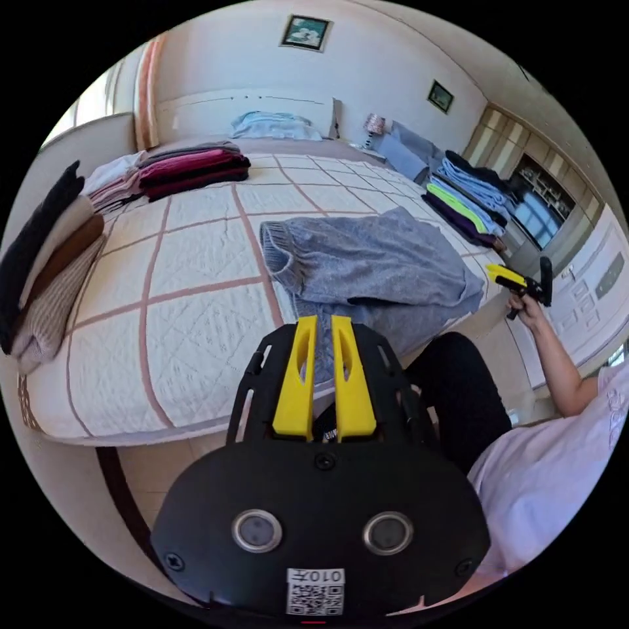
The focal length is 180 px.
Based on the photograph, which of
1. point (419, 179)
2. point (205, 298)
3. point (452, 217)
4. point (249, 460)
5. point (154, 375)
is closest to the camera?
point (249, 460)

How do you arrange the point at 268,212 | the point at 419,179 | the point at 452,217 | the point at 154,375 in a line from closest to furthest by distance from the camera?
the point at 154,375, the point at 268,212, the point at 452,217, the point at 419,179

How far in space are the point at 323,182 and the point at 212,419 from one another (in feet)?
2.274

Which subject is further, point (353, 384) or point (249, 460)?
point (353, 384)

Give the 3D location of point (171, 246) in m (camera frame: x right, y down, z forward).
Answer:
(-0.263, -0.135, 0.255)

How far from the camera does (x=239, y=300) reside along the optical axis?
0.745ft

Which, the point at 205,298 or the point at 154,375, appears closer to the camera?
the point at 154,375

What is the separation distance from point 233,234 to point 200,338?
7.87 inches

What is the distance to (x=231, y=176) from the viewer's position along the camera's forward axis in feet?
1.317

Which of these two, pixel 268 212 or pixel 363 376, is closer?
pixel 363 376

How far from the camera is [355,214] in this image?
424 millimetres

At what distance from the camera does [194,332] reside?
0.643ft

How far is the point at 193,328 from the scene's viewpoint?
197mm

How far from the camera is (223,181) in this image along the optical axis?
0.400m

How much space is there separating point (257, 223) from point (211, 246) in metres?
0.105

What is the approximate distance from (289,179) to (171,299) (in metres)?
0.522

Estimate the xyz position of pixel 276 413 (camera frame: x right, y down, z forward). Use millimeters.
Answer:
(-16, 37, 67)

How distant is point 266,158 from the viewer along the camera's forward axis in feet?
1.959

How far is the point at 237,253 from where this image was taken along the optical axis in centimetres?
26.7

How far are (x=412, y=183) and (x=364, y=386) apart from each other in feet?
4.398

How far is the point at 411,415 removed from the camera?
6.2 centimetres

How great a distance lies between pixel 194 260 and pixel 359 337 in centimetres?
28.0

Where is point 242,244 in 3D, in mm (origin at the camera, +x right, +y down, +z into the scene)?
(-125, -128, 279)
